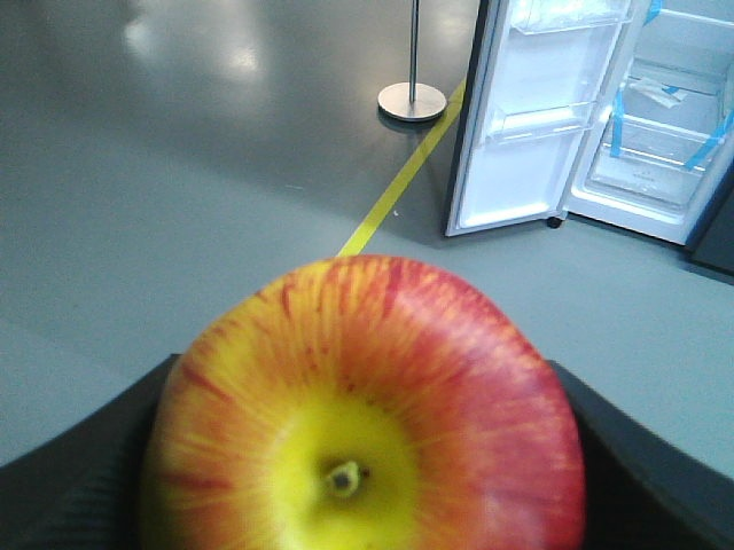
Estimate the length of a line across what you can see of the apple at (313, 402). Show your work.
Physical size ≈ 6.4 cm
Endpoints: (159, 402), (567, 402)
Size in pixels = 567 − 159 = 408 px
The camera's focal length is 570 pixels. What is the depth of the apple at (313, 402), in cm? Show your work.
Distance from the camera = focal length × physical size / size in pixels = 570 × 6.4 / 408 = 8.9 cm
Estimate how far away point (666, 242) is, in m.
1.737
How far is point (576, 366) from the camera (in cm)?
141.2
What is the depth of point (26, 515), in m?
0.070
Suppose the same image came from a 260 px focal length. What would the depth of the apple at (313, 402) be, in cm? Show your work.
Distance from the camera = focal length × physical size / size in pixels = 260 × 6.4 / 408 = 4.1 cm
